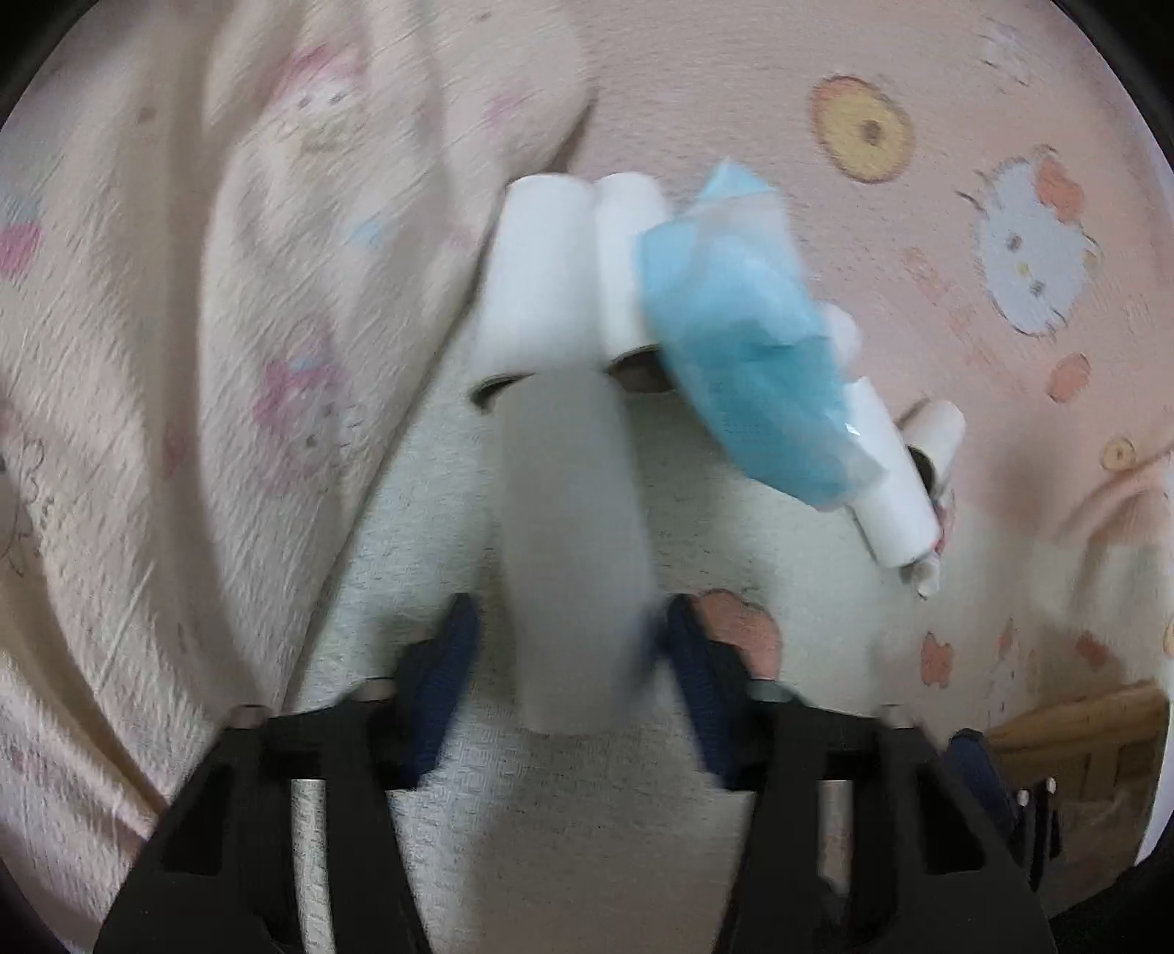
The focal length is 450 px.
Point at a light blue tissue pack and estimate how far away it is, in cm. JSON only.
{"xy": [735, 319], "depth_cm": 10.1}
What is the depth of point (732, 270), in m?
0.10
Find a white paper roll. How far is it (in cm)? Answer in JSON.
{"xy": [577, 551], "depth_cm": 11.8}
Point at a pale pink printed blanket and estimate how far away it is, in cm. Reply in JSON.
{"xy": [250, 200], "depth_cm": 6.8}
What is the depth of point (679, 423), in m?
0.19
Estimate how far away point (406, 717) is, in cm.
7.2
